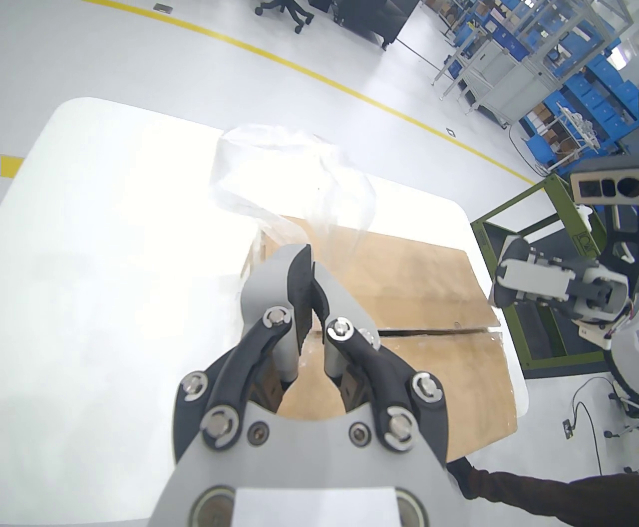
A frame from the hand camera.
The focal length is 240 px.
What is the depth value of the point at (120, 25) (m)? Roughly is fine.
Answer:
approximately 1.30 meters
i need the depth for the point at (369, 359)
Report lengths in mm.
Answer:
approximately 76 millimeters
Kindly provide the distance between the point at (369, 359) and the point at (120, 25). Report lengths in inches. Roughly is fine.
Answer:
approximately 91 inches
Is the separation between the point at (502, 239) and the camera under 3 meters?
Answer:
yes
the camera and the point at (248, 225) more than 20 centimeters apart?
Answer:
yes
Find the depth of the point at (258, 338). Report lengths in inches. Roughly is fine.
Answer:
approximately 3 inches
